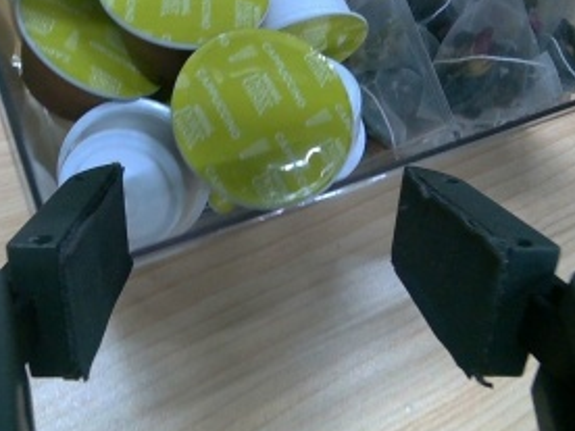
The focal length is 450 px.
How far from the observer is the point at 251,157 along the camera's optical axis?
0.121 metres

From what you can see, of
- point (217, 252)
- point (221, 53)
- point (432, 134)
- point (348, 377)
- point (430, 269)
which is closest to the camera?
point (430, 269)

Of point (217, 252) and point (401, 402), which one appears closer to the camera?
point (401, 402)

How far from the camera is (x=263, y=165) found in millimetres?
122

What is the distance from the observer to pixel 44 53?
0.127m

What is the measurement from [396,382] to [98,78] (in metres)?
0.157

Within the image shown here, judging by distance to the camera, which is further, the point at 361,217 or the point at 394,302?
the point at 361,217

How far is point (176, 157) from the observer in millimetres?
130

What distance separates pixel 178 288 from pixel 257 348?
0.042 meters

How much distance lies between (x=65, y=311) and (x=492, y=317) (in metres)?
0.070

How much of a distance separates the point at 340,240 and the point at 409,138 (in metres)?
0.063

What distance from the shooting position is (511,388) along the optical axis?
0.190 meters

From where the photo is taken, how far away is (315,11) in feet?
0.489

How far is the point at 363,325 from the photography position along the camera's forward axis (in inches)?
7.67

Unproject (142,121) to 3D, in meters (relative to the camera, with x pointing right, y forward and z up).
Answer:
(-0.045, 0.135, 0.029)

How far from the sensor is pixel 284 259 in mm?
206

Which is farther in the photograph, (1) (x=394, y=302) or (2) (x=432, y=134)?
(1) (x=394, y=302)

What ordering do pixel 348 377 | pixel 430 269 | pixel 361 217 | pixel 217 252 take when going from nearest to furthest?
pixel 430 269, pixel 348 377, pixel 217 252, pixel 361 217

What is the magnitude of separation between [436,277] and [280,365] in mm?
103

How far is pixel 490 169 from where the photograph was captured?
0.256 m

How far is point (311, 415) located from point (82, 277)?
0.408 feet

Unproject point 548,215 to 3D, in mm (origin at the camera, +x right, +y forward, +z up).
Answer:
(130, 243, 0)

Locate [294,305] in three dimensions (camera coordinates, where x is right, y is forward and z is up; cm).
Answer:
(0.2, 19.5, -3.8)
